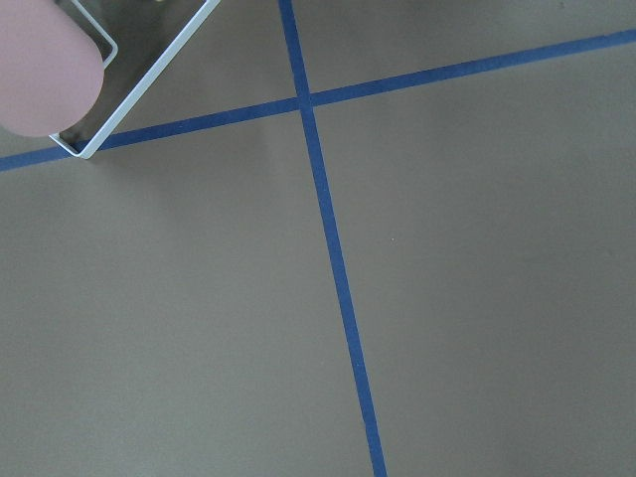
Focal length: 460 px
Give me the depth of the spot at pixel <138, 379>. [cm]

36 cm

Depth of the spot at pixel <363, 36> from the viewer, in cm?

35 cm

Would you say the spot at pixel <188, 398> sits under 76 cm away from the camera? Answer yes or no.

yes

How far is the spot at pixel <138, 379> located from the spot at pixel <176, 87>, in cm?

23 cm

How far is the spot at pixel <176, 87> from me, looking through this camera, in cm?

35 cm

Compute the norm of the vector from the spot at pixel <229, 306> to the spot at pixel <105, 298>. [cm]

10 cm

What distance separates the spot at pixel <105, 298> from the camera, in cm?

36 cm

